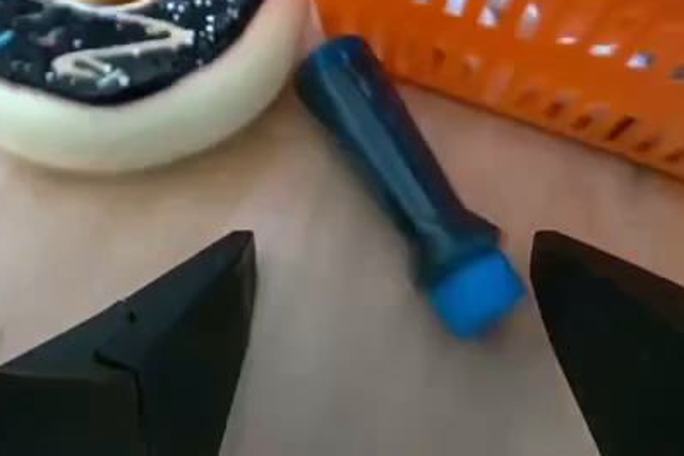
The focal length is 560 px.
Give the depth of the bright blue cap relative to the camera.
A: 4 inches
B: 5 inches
A

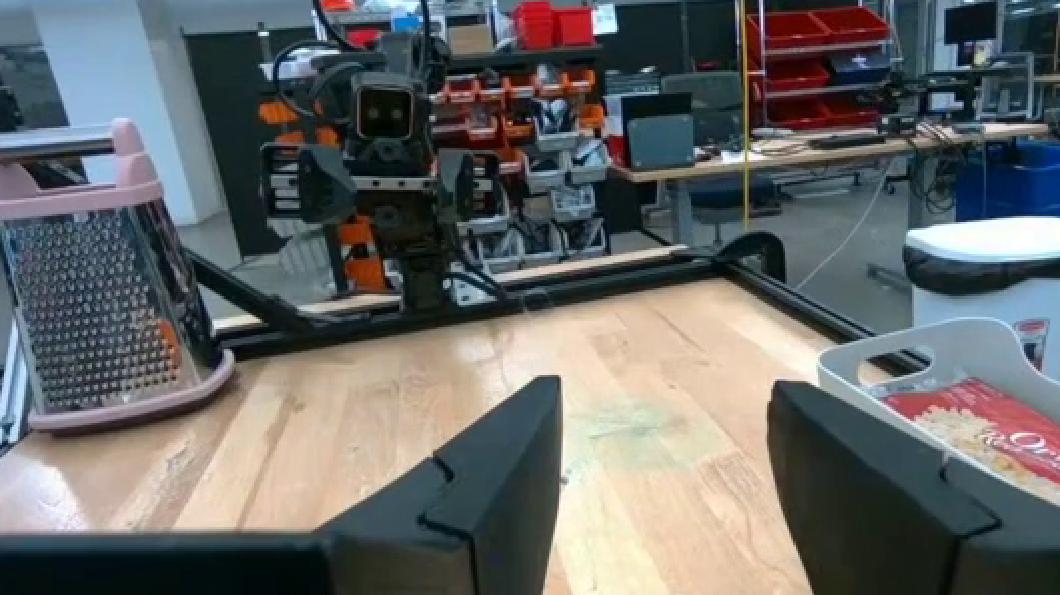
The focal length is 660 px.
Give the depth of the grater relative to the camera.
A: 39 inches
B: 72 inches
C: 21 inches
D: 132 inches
C

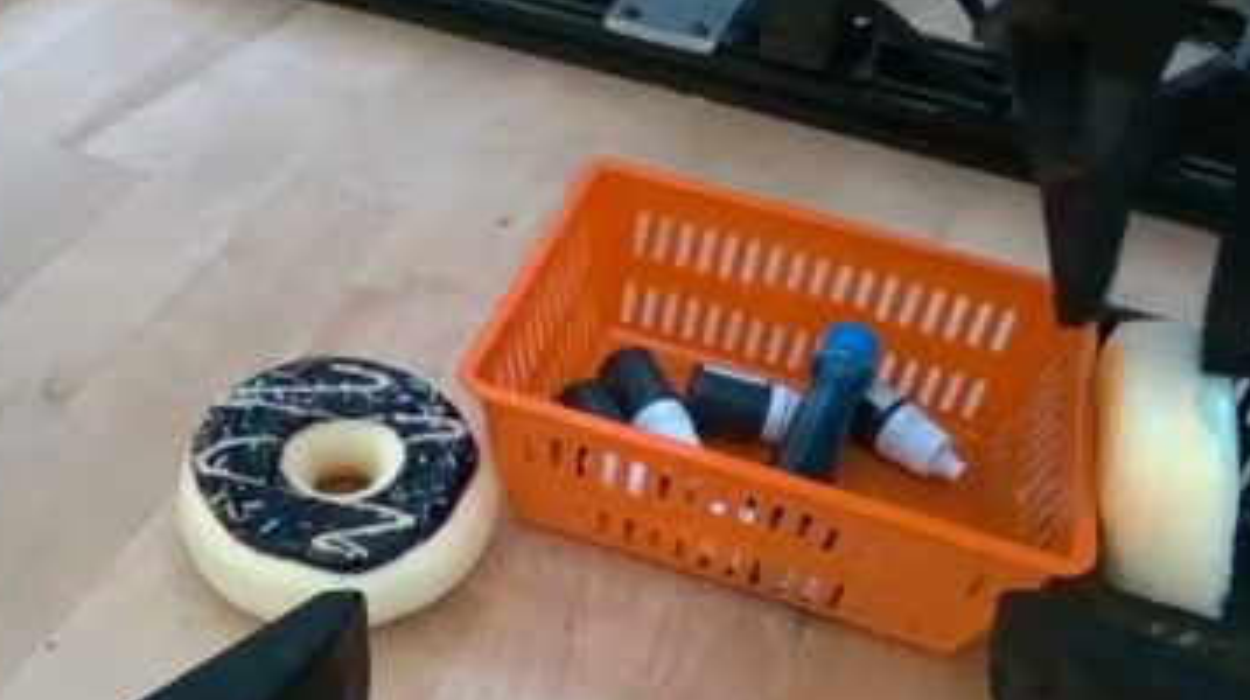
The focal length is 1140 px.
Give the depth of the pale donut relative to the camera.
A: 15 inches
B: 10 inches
B

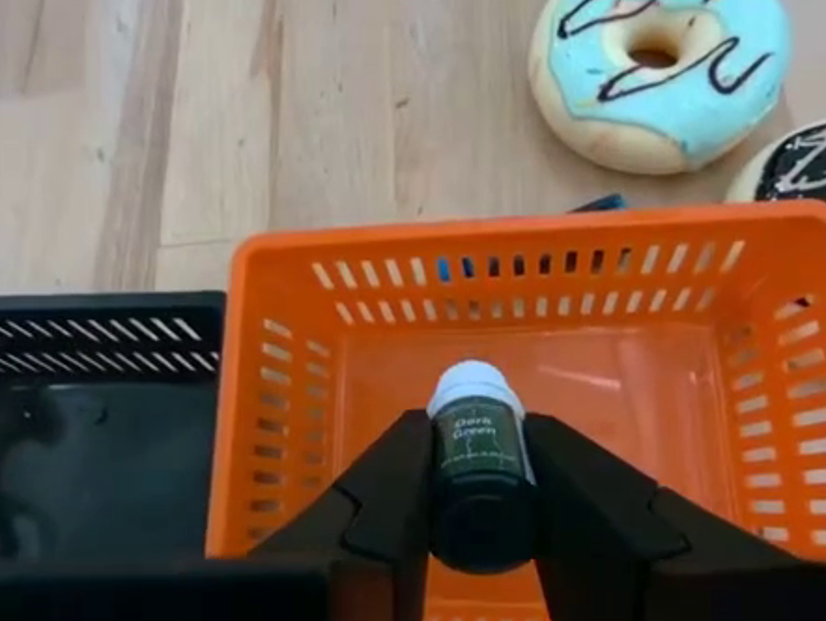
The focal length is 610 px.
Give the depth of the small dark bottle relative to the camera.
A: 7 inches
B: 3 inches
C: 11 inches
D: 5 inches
B

